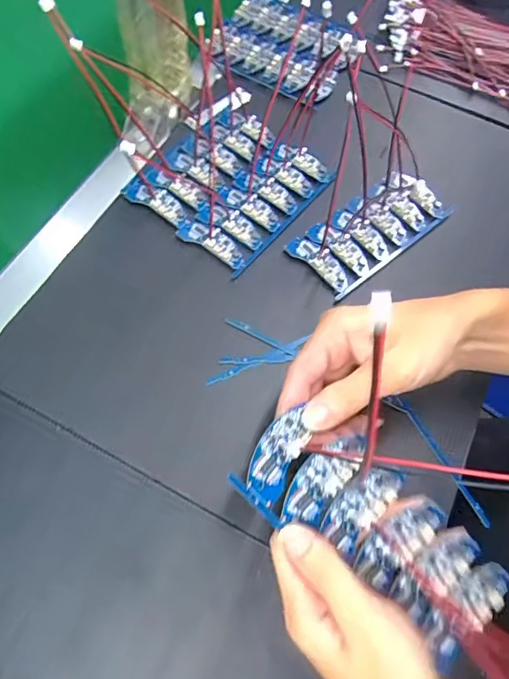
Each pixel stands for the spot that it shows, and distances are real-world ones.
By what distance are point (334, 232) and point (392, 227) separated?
5.6 cm

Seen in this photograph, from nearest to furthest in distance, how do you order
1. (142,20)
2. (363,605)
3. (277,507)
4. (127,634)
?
(363,605)
(277,507)
(127,634)
(142,20)

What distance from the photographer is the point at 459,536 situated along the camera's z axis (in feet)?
0.854

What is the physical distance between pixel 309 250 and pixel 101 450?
9.35 inches

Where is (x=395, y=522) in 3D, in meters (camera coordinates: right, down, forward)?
(0.077, 0.100, 0.260)

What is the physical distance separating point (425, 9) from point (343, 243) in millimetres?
338

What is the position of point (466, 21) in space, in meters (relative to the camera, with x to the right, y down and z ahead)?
(0.247, -0.370, 0.533)

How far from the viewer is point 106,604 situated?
0.309 meters

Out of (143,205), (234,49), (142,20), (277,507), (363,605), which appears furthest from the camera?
(234,49)

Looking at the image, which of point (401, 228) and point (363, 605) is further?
point (401, 228)

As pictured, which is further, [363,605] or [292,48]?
[292,48]

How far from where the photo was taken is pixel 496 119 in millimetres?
512

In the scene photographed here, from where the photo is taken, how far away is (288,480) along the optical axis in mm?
263

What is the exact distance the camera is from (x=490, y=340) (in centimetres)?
30.3

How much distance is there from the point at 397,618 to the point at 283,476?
3.39 inches

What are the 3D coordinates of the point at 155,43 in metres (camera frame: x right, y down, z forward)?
(-0.082, -0.246, 0.381)

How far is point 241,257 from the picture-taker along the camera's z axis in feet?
1.342

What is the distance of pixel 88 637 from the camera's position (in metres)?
0.303

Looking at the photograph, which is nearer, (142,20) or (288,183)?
(142,20)

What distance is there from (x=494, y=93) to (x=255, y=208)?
0.326 metres

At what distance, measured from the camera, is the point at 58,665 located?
0.969 ft

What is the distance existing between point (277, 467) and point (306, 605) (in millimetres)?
69

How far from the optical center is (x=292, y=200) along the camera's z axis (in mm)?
437
